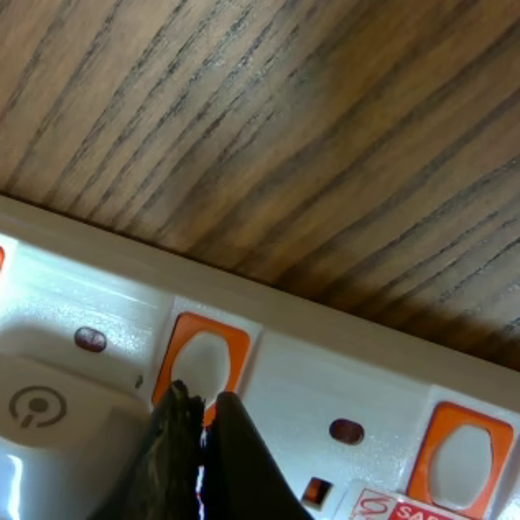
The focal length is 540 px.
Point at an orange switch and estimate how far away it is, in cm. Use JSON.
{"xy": [208, 349], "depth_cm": 10.7}
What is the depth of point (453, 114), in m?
0.10
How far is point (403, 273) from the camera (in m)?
0.12
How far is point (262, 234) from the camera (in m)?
0.12
